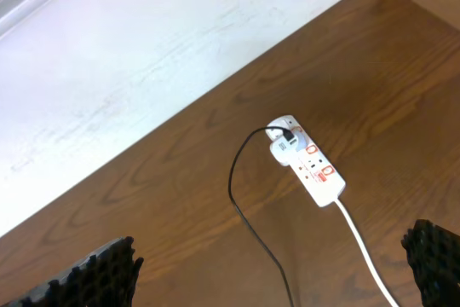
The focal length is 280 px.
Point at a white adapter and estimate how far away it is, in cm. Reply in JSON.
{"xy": [300, 154], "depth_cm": 54.8}
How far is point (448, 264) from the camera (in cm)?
7.1
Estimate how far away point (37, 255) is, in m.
0.703
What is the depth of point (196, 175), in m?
0.640
